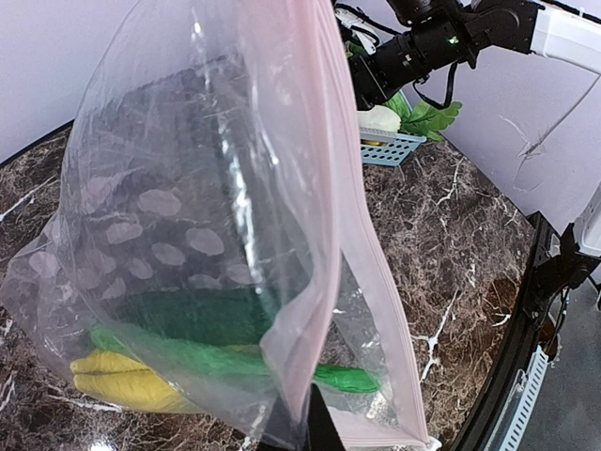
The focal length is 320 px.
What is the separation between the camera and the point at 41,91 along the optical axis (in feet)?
1.130

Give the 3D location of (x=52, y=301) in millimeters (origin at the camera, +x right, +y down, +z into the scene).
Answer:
(-253, 78, 268)

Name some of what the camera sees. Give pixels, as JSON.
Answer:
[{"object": "zipper", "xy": [324, 141]}]

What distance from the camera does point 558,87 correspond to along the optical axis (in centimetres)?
44.8

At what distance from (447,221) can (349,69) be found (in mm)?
307

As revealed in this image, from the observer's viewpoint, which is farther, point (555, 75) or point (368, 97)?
point (555, 75)

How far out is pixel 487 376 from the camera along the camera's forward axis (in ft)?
1.218

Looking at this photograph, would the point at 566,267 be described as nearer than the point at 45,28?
No

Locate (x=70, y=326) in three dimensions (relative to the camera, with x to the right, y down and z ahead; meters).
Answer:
(-0.216, 0.097, 0.253)

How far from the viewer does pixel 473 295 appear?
1.428 ft

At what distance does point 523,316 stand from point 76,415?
65.3cm

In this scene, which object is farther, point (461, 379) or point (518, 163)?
point (518, 163)

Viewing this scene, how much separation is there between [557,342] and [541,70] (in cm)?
52.7

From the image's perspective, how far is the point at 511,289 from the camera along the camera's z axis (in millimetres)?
464

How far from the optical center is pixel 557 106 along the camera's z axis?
18.46 inches

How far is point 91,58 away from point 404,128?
0.491m

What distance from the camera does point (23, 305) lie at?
0.868 ft

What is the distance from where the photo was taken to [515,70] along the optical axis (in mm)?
497
